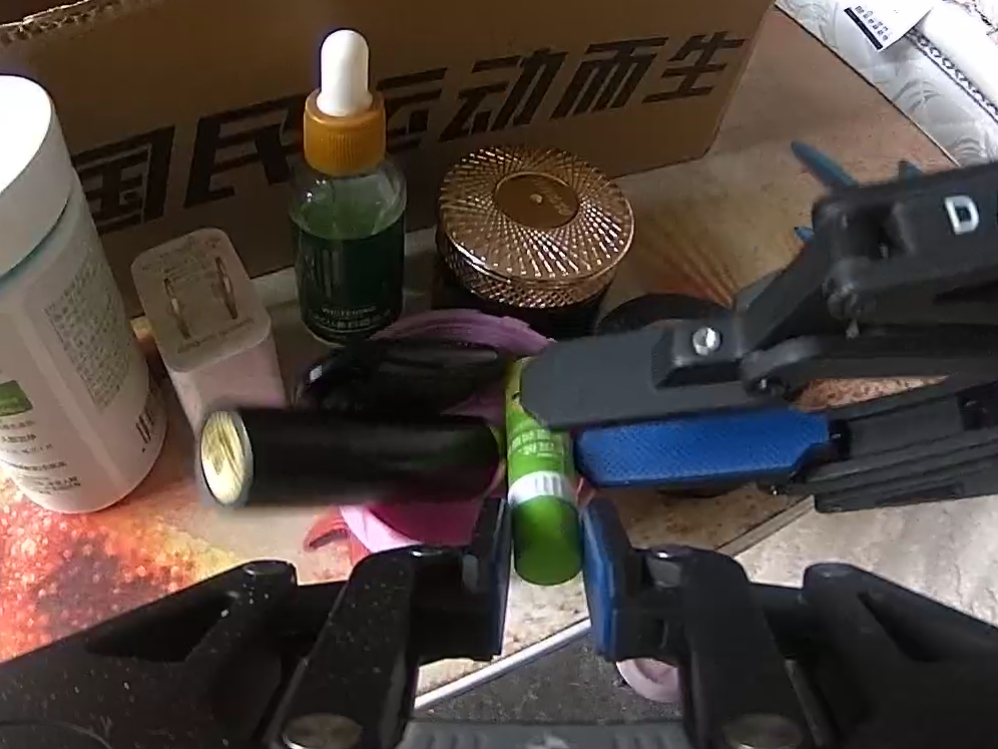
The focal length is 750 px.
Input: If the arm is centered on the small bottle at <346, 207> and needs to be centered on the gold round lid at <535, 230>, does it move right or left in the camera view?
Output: Right.
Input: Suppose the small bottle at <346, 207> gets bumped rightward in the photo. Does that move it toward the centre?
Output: Yes.
